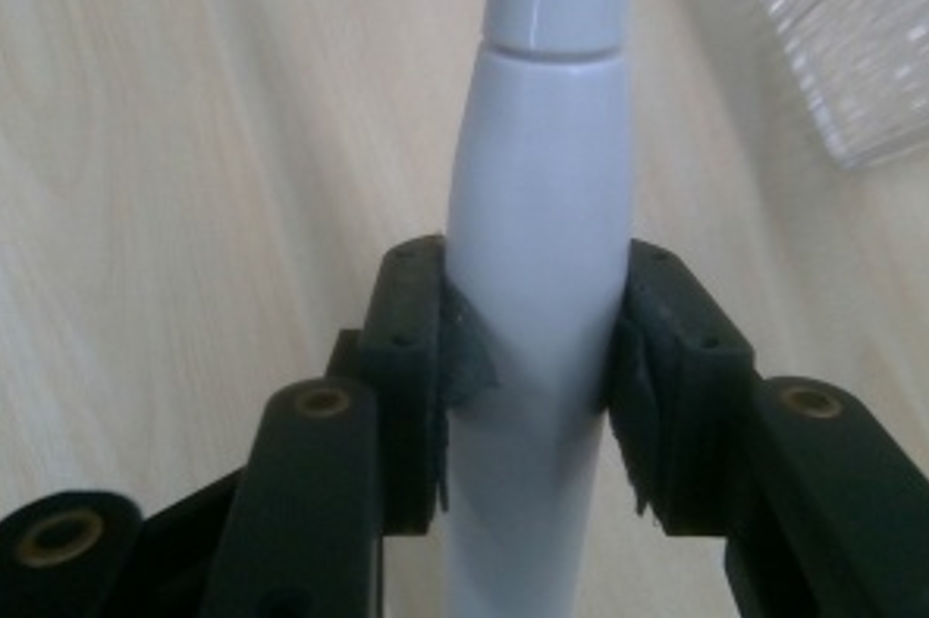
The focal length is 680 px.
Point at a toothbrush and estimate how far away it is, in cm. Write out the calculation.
Pixel: (541, 174)
Endpoints: (450, 244), (629, 244)
Size in pixels = 629 − 450 = 179 px
True size ≈ 2.2 cm
Distance = focal length × true size / size in pixels = 680 × 2.2 / 179 = 8.4 cm
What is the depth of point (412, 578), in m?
0.171
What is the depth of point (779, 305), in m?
0.190
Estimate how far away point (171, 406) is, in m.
0.172
